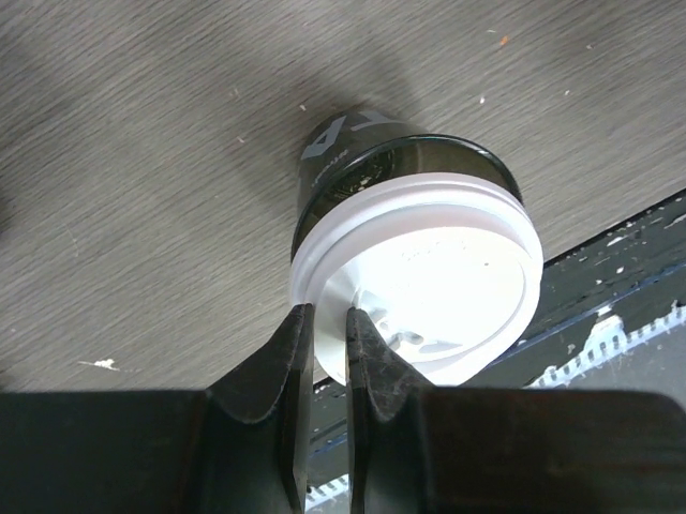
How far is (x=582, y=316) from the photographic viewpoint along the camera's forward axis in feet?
1.143

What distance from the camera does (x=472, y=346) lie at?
0.164 metres

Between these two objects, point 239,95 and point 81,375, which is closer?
point 239,95

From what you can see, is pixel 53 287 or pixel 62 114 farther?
pixel 53 287

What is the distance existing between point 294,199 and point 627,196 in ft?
0.707

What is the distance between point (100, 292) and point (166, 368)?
69mm

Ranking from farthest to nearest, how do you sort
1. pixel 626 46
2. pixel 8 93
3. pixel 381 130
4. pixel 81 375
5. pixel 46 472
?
pixel 81 375 > pixel 626 46 > pixel 8 93 > pixel 381 130 > pixel 46 472

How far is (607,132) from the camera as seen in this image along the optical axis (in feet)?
0.892

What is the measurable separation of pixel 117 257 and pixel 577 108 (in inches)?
10.48

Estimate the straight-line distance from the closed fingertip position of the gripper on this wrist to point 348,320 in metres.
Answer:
0.020

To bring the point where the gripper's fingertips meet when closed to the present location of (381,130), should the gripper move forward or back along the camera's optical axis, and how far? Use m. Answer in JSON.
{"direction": "forward", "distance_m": 0.026}

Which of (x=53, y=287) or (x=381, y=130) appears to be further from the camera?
(x=53, y=287)

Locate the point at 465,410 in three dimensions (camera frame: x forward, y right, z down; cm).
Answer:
(3.3, 0.9, 1.1)

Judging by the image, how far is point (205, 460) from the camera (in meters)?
0.039

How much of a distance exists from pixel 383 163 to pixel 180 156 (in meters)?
0.126

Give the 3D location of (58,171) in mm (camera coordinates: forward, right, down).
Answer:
(218, -136, -41)

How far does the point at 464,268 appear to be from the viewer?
0.142 meters

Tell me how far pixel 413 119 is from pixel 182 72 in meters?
0.115

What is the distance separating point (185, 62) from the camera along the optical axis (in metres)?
0.206

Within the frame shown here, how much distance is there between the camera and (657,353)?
39.4cm

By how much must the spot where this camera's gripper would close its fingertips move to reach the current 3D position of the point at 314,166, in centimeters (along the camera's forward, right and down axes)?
(4.0, -0.6, -5.6)

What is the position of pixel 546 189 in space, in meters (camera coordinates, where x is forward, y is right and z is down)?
(0.284, 0.123, -0.041)

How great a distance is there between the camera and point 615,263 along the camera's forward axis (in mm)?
329

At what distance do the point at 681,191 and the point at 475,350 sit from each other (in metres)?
0.244

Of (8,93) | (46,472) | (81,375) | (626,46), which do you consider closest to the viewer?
(46,472)

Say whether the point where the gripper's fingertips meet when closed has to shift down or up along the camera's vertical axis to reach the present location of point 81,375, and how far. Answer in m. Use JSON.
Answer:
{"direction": "down", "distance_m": 0.055}

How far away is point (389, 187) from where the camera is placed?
135 mm
